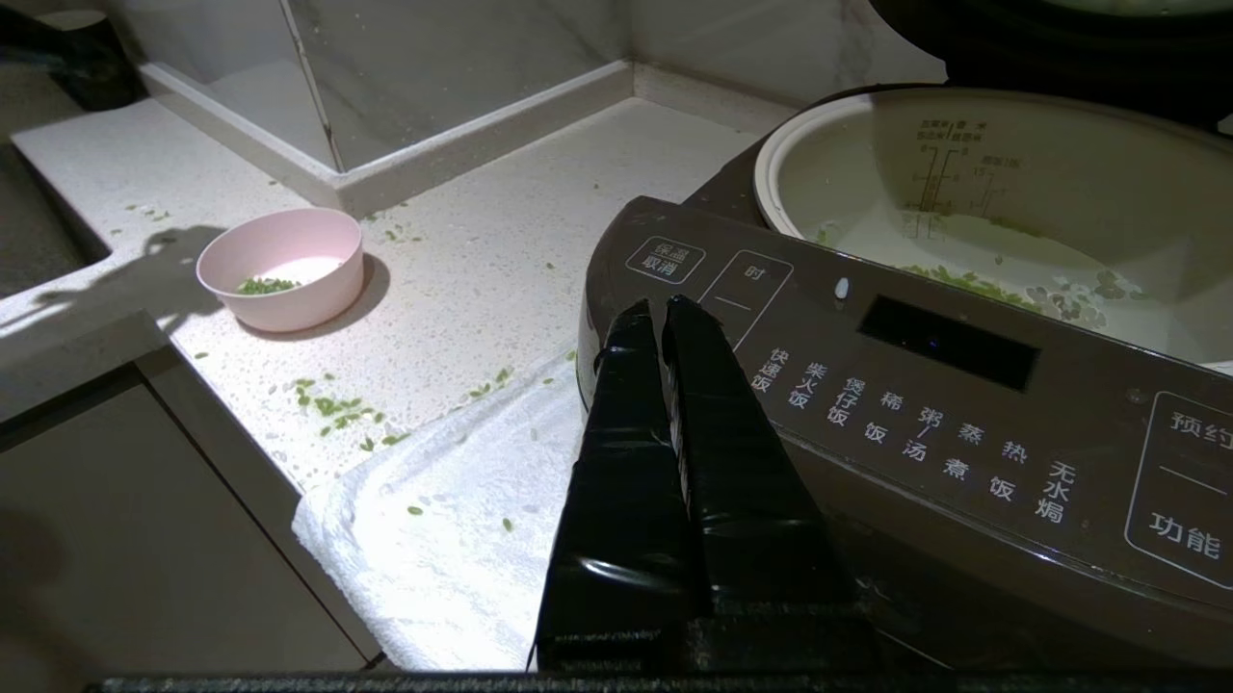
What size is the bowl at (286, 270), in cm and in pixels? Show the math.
Real span ≈ 12.1 cm
Opposite edges: (203, 285), (362, 258)
Span in the image = sqrt((362 - 203)^2 + (285 - 258)^2) = 161 px
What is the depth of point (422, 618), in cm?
30.3
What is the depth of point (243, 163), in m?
0.67
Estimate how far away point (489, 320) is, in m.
0.47
